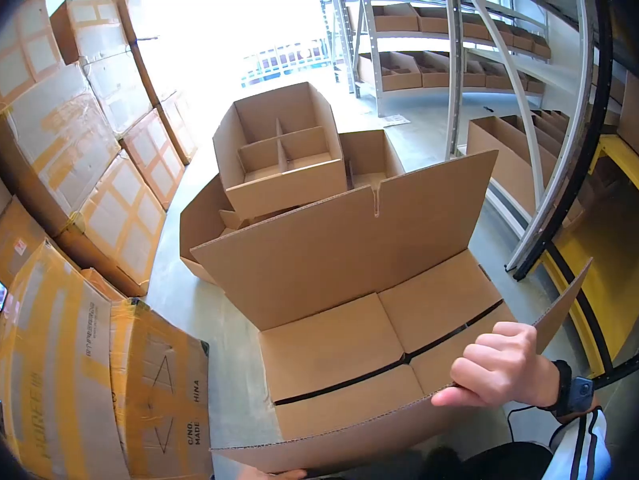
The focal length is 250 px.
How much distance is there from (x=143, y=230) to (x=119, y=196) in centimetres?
21.1

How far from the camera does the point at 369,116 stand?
1.64 meters

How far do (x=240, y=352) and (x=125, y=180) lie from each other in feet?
2.96

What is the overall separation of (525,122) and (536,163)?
11.3 cm

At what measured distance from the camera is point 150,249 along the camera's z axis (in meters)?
0.97

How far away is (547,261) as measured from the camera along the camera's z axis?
52.6 cm

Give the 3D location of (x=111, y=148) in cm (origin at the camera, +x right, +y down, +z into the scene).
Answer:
(-94.7, -41.1, 75.7)

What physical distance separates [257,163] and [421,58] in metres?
1.86

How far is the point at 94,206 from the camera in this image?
0.62 meters

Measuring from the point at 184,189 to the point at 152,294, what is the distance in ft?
2.53

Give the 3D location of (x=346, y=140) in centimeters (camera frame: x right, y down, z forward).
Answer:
(12.3, -44.5, 103.2)

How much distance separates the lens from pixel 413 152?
1.16 m

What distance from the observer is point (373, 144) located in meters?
0.95

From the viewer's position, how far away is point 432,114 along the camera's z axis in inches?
58.05

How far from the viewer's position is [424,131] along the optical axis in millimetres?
1322

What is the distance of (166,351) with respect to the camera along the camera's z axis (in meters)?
0.47

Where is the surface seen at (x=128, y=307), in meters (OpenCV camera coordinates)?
(-0.436, 0.158, 0.418)

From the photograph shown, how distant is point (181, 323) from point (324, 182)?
709mm
